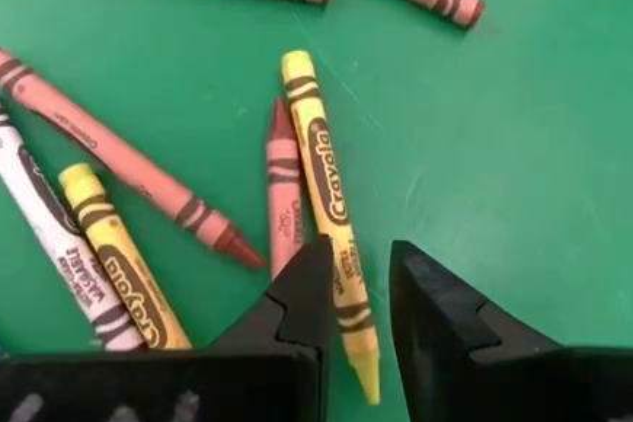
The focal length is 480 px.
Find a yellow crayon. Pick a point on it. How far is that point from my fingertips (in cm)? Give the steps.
Where the fingertips would meet: pixel (360, 262), depth ~ 10.9 cm
Yellow crayon: pixel (328, 194), depth ~ 11.8 cm
Forward = object depth - fingertip depth = 11.8 - 10.9 = 0.9 cm
Right of the fingertips ~ -0.7 cm
Down from the fingertips ~ -1.5 cm
Distance = sqrt(forward**2 + right**2 + down**2) = sqrt(0.9**2 + (-0.7)**2 + (-1.5)**2) = 1.9 cm
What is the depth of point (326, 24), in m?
0.139
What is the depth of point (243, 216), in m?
0.126
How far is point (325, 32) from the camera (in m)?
0.139
